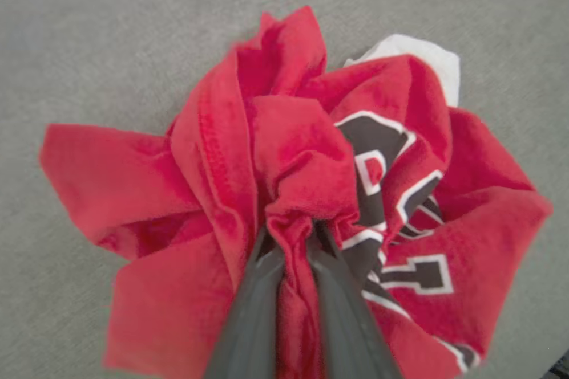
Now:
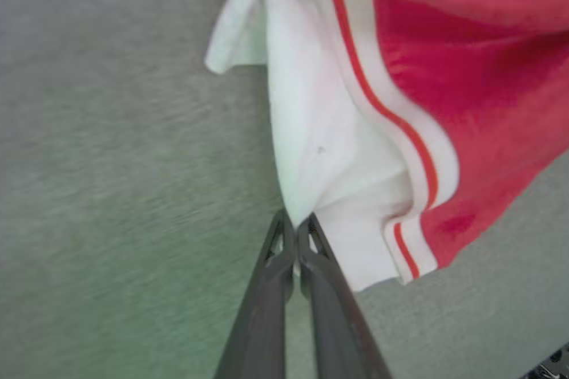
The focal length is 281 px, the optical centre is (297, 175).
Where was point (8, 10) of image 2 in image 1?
[58, 284]
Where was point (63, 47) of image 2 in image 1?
[97, 303]
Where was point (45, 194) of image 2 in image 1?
out of view
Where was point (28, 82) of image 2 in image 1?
[80, 330]
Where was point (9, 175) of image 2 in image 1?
out of view
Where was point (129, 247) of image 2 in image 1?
out of view
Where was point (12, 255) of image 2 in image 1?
out of view
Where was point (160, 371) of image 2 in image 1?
out of view
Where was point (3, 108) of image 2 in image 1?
[69, 348]
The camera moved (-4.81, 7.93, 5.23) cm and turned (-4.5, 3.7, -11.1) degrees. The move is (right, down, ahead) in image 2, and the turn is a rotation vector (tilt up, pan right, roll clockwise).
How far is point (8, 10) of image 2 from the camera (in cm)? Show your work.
Match in image 1: (58, 284)
Lens distortion: too large to triangulate
Depth ≈ 9.1 cm
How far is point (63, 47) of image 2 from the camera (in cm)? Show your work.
Match in image 1: (97, 303)
Lens distortion: too large to triangulate
Depth ≈ 9.3 cm
